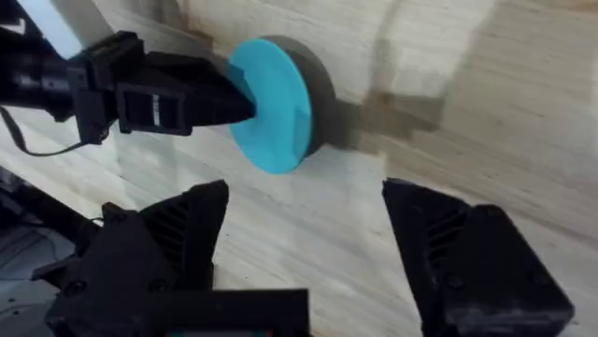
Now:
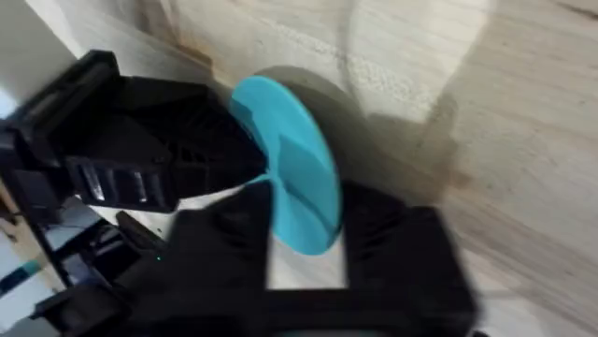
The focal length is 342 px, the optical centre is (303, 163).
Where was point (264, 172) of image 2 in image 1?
[253, 116]
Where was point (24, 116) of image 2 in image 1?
[90, 54]
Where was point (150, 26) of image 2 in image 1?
[165, 17]
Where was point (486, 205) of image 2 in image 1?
[405, 113]
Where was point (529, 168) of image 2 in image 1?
[426, 79]
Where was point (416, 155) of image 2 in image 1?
[359, 85]
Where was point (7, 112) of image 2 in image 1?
[74, 53]
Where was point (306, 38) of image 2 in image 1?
[282, 11]
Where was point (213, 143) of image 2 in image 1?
[216, 90]
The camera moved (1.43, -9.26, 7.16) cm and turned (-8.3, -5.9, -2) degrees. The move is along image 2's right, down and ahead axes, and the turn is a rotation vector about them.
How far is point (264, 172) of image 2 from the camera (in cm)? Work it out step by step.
Match in image 1: (253, 116)
Lens distortion: small
With the camera's turn undone = (253, 116) rotated by (8.3, 5.9, 2) degrees = (290, 64)
Disparity in y = 64 − 172 = -108 px
Pixels from centre = 64 − 163 = -99 px
Depth = (focal length × move down − pixels from centre × move ahead) / disparity = (342 × (-9.26) − (-99) × 7.16) / (-108) = (-3166.92 − (-708.84)) / (-108) = -2458.08 / (-108) = 22.8 cm
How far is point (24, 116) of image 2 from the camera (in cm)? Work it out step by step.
Match in image 1: (90, 54)
Lens distortion: small
With the camera's turn undone = (90, 54) rotated by (8.3, 5.9, 2) degrees = (130, -2)
Disparity in y = -2 − 116 = -118 px
Pixels from centre = -2 − 163 = -165 px
Depth = (focal length × move down − pixels from centre × move ahead) / disparity = (342 × (-9.26) − (-165) × 7.16) / (-118) = (-3166.92 − (-1181.4)) / (-118) = -1985.52 / (-118) = 16.8 cm
